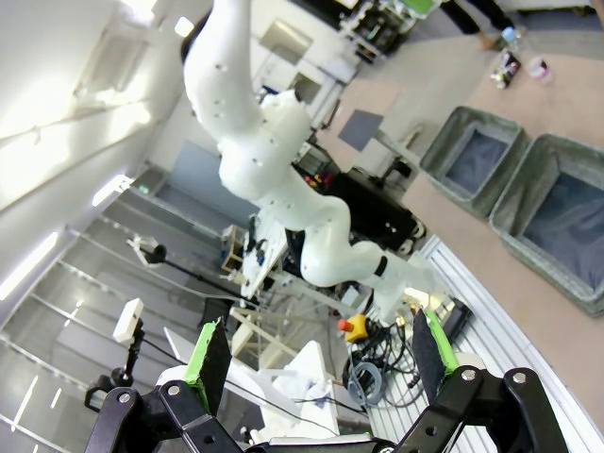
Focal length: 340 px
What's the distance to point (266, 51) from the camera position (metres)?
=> It's 5.628 m away.
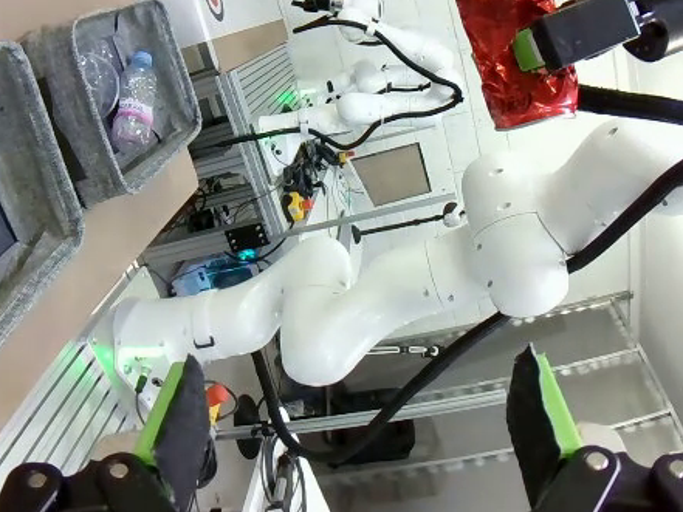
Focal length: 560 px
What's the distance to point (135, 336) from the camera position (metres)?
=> It's 0.867 m away.
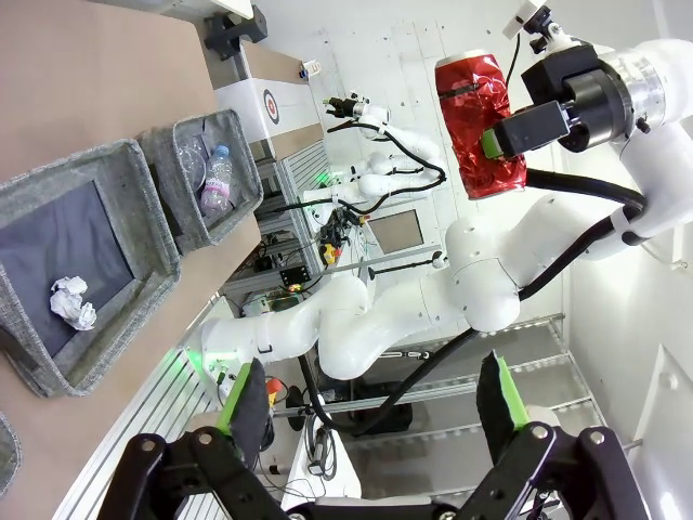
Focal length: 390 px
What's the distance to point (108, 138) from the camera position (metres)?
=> It's 0.504 m away.
